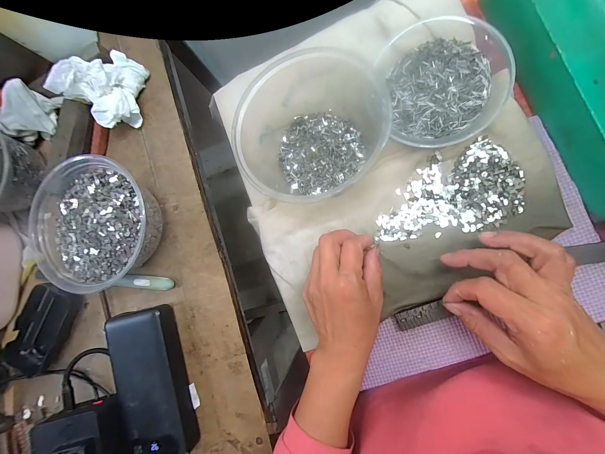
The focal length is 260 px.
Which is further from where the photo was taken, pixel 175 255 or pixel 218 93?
pixel 218 93

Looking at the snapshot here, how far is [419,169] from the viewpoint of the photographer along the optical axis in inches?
11.08

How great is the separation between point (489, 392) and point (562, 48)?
12.03 inches

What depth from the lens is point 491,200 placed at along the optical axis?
260mm

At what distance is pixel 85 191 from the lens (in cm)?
27.0

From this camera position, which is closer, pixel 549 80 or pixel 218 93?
pixel 549 80

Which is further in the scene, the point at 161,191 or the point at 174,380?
the point at 161,191

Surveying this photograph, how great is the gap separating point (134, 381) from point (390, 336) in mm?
278

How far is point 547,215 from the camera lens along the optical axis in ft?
0.826

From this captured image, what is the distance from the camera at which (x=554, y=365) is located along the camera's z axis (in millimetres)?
189

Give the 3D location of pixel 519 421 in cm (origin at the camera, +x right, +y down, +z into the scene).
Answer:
(17.5, 15.7, 21.4)

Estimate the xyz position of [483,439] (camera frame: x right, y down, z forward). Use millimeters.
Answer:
(140, 165, 205)

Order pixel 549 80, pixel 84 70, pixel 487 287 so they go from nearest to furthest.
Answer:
pixel 487 287
pixel 549 80
pixel 84 70

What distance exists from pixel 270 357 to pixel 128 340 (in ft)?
2.174

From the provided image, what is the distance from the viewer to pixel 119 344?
0.293 metres

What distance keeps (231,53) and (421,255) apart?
19.64 inches

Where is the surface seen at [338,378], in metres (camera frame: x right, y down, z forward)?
(0.032, 0.135, 0.236)

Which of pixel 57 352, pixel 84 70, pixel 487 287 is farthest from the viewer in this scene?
pixel 57 352

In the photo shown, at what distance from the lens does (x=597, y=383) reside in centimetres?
18.8

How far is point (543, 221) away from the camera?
25.3 cm

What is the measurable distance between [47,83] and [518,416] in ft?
1.727

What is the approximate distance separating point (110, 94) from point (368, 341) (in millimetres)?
381

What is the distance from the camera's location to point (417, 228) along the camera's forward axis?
28.0 cm
